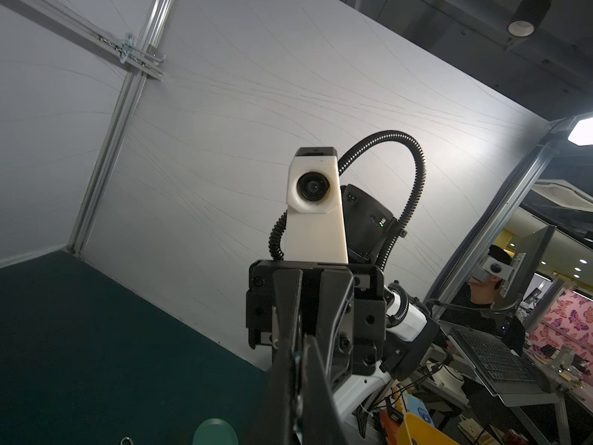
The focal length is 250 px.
Point 319,211 sits 7 inches from the camera.
Point 215,131 lies at a distance from point 115,116 of about 11 inches.
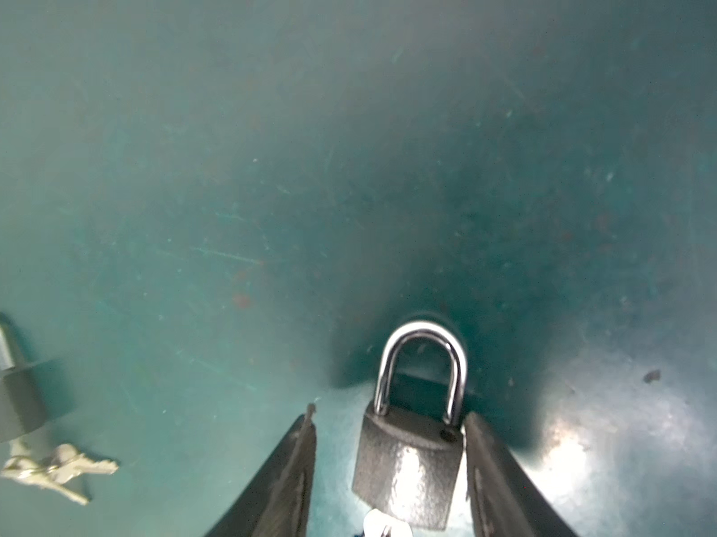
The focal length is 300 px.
Point 112,298 sits 6 inches from the camera.
Point 67,434 lies at a distance from point 665,233 of about 10 inches.
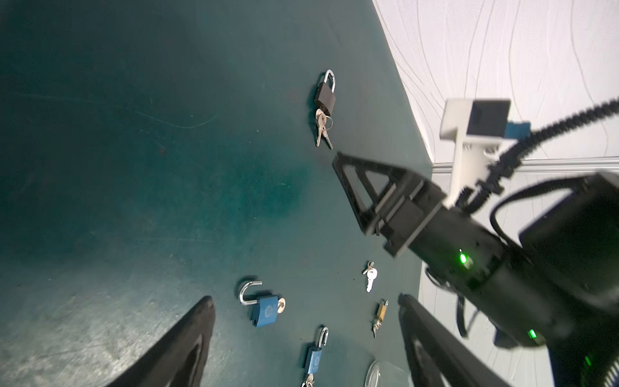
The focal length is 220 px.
Point 389,212 sits 7 inches from the camera.
Point 233,302 lies at a distance from point 104,114 of about 7 inches.
